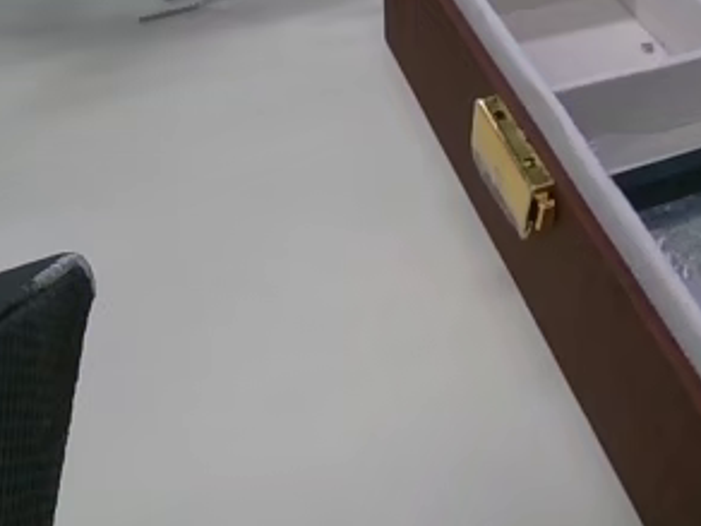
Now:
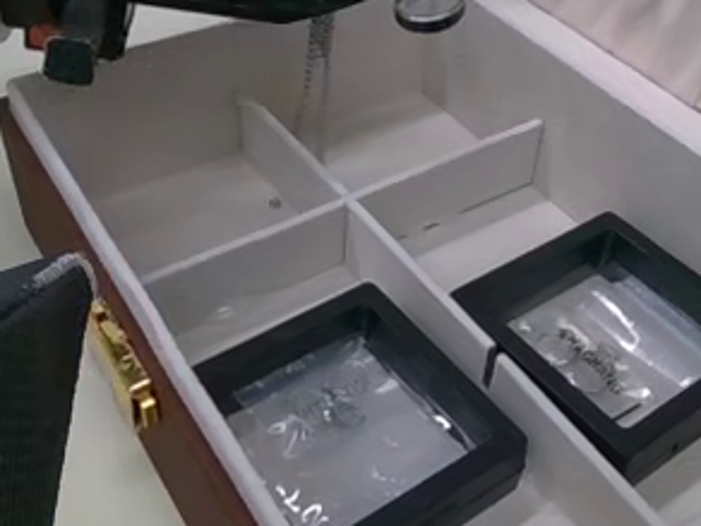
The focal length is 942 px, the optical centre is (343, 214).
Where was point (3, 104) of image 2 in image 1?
out of view
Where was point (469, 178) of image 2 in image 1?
out of view
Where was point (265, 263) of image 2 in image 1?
[647, 98]
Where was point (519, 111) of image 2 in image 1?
out of view
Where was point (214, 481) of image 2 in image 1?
[623, 285]
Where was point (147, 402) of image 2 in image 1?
[547, 203]
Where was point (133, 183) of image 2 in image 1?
[507, 7]
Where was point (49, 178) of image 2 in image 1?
out of view
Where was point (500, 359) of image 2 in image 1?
out of view
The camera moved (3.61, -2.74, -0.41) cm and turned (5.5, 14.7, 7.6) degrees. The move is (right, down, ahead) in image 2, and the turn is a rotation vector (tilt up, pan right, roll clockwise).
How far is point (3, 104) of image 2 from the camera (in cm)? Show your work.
In image 1: out of view, so can't triangulate
Depth ≈ 28.8 cm
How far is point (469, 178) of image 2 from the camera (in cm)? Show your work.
In image 1: out of view, so can't triangulate
Depth ≈ 31.4 cm
